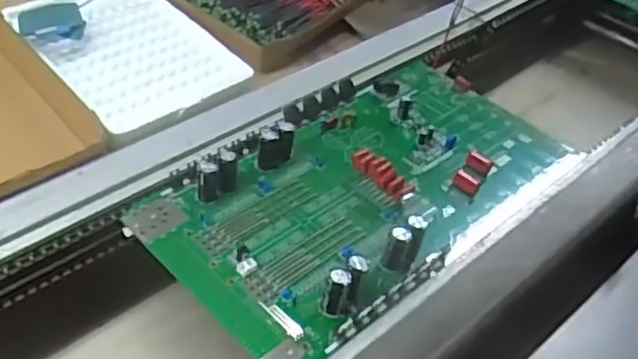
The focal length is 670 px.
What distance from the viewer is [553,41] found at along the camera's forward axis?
95.7cm

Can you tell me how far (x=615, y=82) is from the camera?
2.918 ft

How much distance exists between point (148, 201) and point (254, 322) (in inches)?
5.27

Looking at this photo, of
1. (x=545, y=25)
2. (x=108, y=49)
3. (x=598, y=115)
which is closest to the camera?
(x=108, y=49)

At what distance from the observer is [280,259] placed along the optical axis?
473 millimetres

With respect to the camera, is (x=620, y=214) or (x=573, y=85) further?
(x=573, y=85)

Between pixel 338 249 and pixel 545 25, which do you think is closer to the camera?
pixel 338 249

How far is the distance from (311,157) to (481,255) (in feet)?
0.51

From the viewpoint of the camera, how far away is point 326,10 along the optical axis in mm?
716

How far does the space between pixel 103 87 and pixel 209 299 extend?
0.808 ft

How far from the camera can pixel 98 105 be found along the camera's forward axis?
55.7 centimetres

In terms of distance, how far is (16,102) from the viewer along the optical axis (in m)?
0.59

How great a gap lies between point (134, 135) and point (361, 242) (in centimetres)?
20.2

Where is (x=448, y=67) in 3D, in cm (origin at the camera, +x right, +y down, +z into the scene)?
(14.8, -12.9, 79.1)

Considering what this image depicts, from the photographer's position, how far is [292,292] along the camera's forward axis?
45.2 cm

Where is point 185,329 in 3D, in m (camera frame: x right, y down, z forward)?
(-0.108, 0.122, 0.534)

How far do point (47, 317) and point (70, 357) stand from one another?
0.127 feet

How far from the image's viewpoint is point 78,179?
488mm

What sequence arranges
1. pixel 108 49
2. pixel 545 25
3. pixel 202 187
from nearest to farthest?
1. pixel 202 187
2. pixel 108 49
3. pixel 545 25

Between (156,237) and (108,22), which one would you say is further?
(108,22)

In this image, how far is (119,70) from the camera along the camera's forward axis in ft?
1.97

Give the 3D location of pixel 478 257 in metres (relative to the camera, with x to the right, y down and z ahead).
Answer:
(0.113, 0.056, 0.495)

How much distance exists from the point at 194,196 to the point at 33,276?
0.13m
